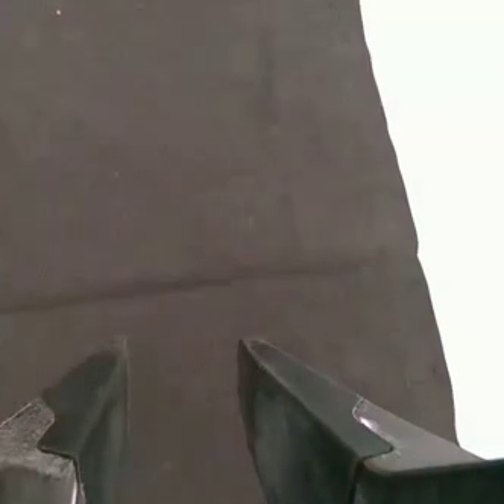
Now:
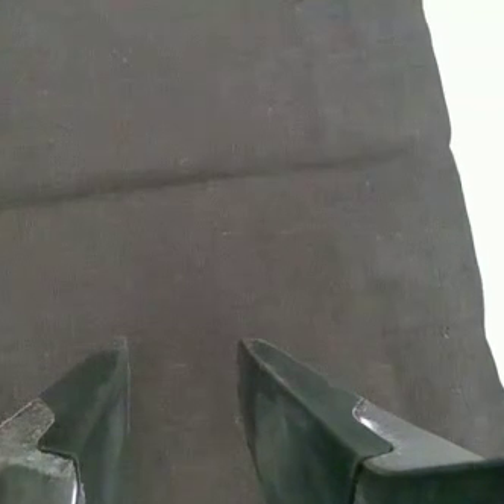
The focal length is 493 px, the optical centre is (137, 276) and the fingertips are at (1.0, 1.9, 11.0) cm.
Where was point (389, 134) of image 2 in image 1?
[361, 241]
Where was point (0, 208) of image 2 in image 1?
[0, 312]
